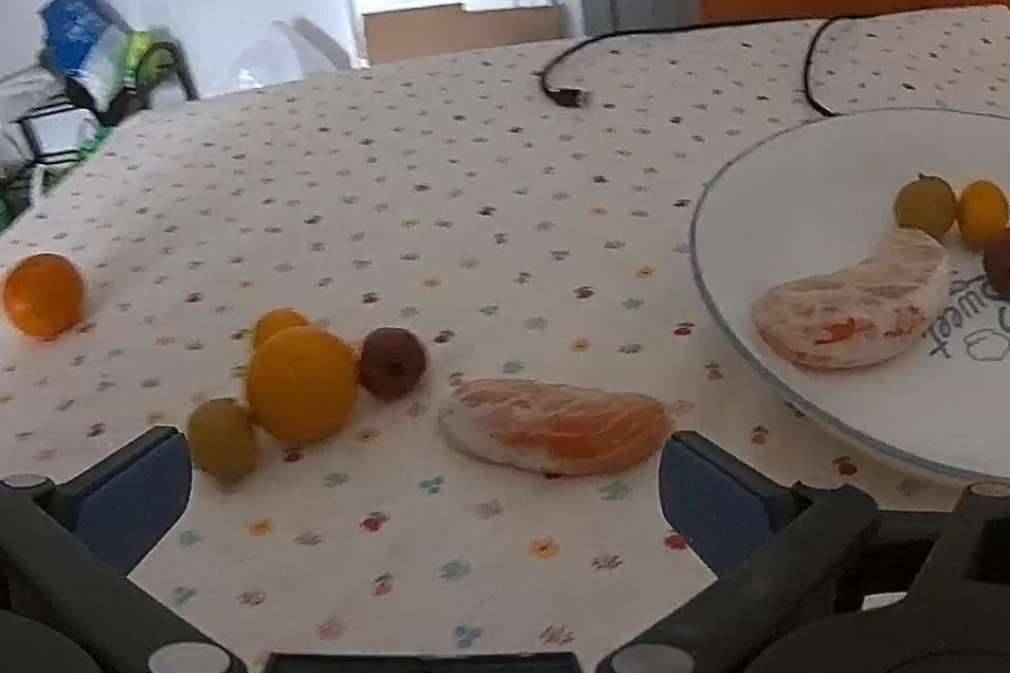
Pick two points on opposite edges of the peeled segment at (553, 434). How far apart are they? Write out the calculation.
Physical size: about 2.8 cm
Endpoints: (549, 476), (560, 384)
Apparent size = sqrt((560 - 549)^2 + (476 - 384)^2) = 93 px
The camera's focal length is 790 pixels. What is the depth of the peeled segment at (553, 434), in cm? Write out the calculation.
Depth = focal length * physical size / apparent size = 790 * 2.8 / 93 = 23.8 cm
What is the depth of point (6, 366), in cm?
34.0
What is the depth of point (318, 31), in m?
1.834
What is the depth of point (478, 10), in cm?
170.0
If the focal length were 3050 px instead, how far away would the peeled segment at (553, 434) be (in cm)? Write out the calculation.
Depth = focal length * physical size / apparent size = 3050 * 2.8 / 93 = 91.8 cm
